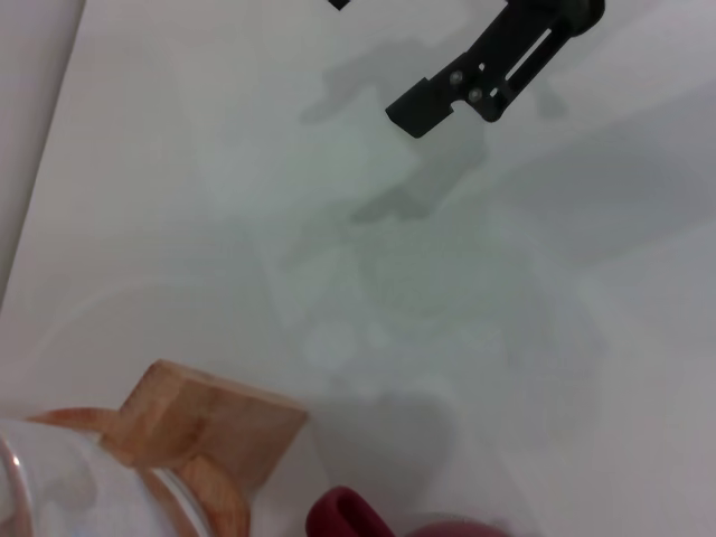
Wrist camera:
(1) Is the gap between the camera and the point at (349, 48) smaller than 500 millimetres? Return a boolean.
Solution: true
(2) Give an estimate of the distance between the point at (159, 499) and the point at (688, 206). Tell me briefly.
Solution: About 268 millimetres, straight-line.
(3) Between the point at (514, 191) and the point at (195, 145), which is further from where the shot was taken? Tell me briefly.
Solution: Looks like the point at (195, 145).
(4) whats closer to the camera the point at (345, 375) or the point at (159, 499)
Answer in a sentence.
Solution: I'd say the point at (159, 499).
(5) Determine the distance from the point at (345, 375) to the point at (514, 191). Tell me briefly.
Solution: Around 127 millimetres.
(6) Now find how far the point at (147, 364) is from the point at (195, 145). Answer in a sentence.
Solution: That's roughly 130 millimetres.
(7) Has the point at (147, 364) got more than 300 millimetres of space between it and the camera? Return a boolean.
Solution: true
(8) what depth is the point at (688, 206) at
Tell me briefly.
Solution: 326 millimetres.
